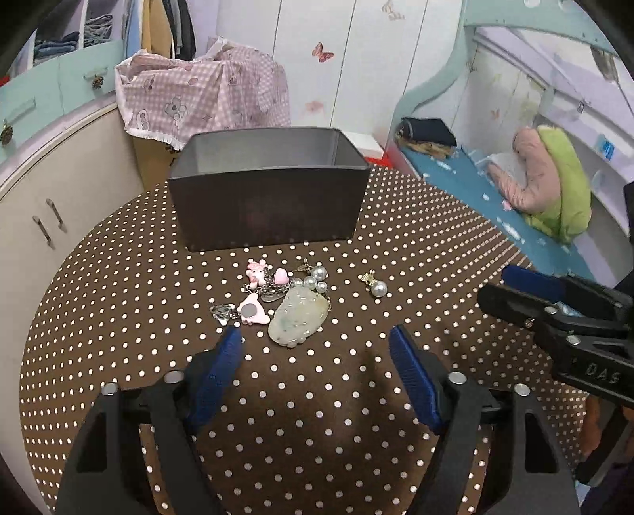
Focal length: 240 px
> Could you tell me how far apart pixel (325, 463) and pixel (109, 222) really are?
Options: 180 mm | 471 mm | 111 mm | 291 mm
291 mm
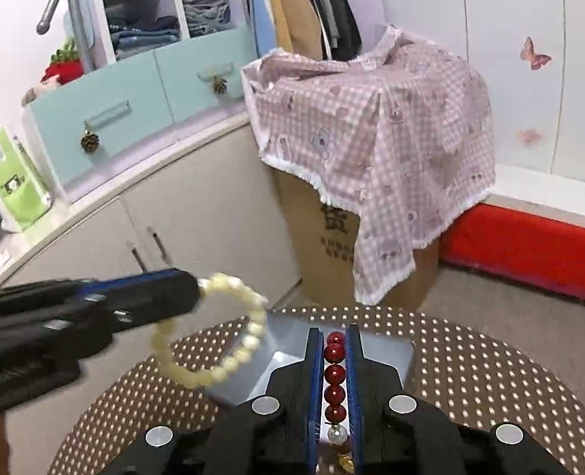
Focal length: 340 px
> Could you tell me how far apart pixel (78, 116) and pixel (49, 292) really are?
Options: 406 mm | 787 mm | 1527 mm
787 mm
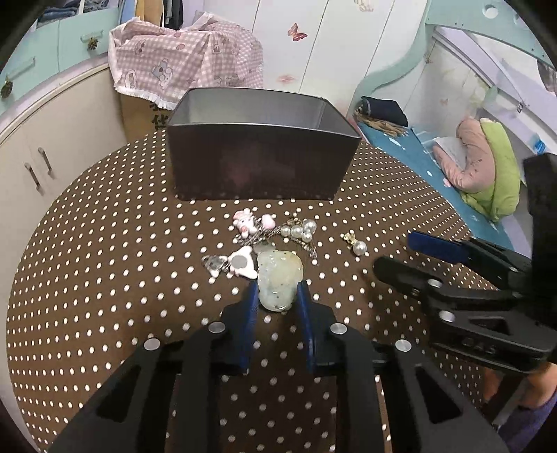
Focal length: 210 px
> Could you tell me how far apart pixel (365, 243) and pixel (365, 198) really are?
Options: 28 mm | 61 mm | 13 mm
61 mm
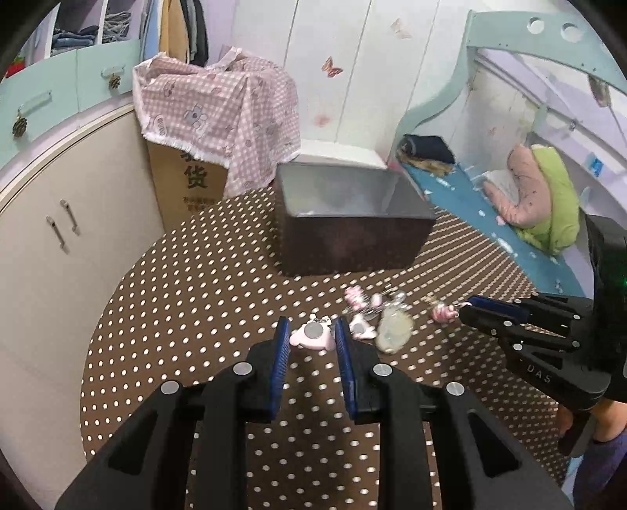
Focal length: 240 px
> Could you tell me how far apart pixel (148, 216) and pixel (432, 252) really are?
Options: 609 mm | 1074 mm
1074 mm
